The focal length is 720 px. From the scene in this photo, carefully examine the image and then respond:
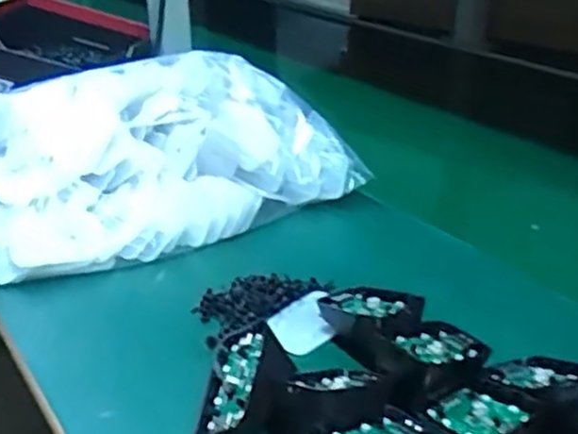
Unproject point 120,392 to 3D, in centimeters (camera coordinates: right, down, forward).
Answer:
(-10.4, 10.7, 43.8)

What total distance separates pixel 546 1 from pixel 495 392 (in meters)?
1.16

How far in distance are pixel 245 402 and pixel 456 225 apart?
1060mm

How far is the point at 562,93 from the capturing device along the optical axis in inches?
41.26

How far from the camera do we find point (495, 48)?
115.0 cm

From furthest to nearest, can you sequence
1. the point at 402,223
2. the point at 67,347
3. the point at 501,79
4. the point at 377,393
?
1. the point at 402,223
2. the point at 501,79
3. the point at 67,347
4. the point at 377,393

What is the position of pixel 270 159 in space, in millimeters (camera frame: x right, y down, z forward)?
(-17, -50, 631)

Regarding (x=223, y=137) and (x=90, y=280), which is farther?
(x=223, y=137)

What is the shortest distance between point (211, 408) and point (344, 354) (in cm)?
10.8

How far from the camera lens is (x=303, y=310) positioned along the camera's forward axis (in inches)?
19.97

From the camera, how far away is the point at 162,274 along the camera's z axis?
1.888 ft

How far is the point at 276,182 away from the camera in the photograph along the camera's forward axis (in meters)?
0.63

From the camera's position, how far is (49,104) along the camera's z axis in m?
0.68

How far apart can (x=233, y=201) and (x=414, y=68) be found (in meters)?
0.75

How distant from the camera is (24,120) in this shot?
66.0 cm

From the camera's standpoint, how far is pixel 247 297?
518mm

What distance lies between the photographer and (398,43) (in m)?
1.29

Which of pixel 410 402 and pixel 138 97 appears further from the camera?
pixel 138 97

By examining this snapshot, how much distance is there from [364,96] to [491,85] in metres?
0.22

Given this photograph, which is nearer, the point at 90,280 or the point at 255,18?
the point at 90,280

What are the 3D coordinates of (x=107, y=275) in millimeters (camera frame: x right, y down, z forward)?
(-142, 46, 560)

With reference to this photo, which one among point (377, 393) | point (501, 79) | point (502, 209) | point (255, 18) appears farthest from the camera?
point (255, 18)

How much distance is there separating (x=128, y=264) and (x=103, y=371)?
122 millimetres
